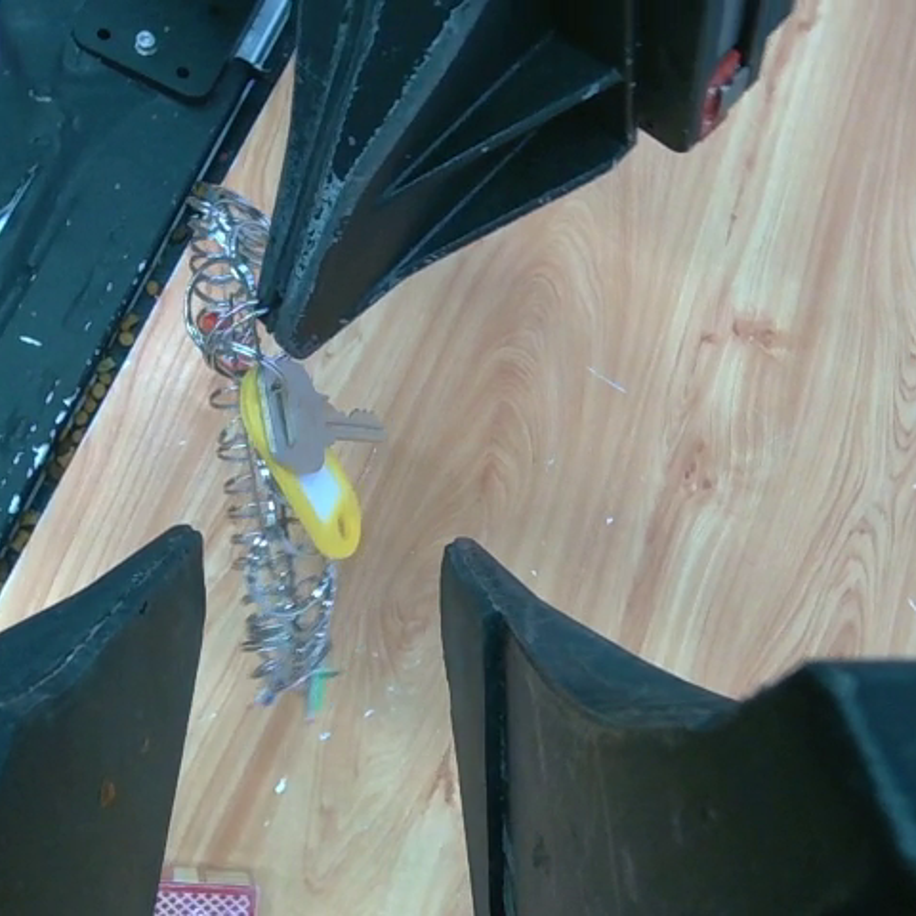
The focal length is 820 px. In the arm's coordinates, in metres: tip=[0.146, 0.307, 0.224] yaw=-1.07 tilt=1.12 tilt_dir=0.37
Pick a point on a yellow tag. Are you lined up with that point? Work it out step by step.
Yellow tag: pixel (317, 495)
Going straight down, the gripper lands at: (215, 605)
Error right in the picture ≈ 0.005 m
Error up in the picture ≈ 0.015 m
Picture right, in the arm's axes = (cos(yaw), sin(yaw)) = (cos(-1.07), sin(-1.07)) = (0.480, -0.877)
Picture up, in the arm's axes = (-sin(yaw), cos(yaw)) = (0.877, 0.480)
Move = error right × picture right + error up × picture up = 0.005 × (0.480, -0.877) + 0.015 × (0.877, 0.480) = (0.016, 0.003) m
Target = tip + move = (0.146, 0.307) + (0.016, 0.003) = (0.162, 0.310) m
Length of the move = √(0.016² + 0.003²) = 0.016 m
Lined up (within 0.02 m)? 0.016 < 0.02, so yes
